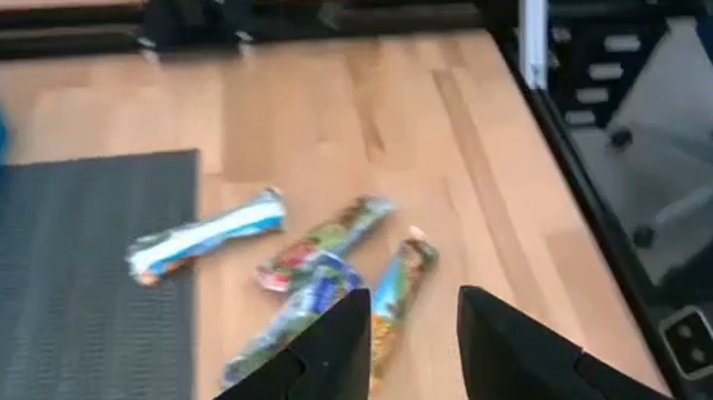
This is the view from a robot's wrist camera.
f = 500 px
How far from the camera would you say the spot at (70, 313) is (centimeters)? 38.4 centimeters
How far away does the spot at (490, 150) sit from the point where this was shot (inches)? 20.3 inches
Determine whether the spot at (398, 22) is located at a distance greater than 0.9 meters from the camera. no
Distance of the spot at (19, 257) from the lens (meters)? 0.411 meters
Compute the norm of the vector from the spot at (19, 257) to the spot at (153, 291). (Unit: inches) 4.8 inches
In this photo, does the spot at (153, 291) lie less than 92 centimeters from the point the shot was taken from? yes
